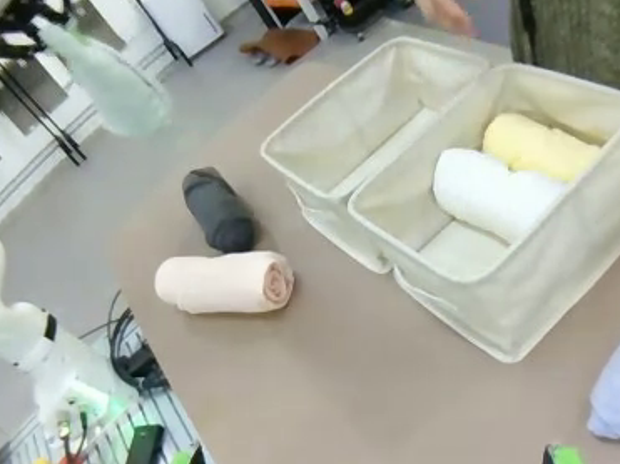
1. To reach the dark grey towel at (221, 212), does the white roll at (478, 191) need to go left or right, judging by the image? Answer in JSON.
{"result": "left"}
2. Direction check: does moving the white roll at (478, 191) to the pink roll at (236, 282) mean going left or right in the image? Answer in JSON.
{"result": "left"}
3. Toward the dark grey towel at (221, 212): must the yellow roll at (530, 146) shift left or right in the frame? Answer in JSON.
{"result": "left"}
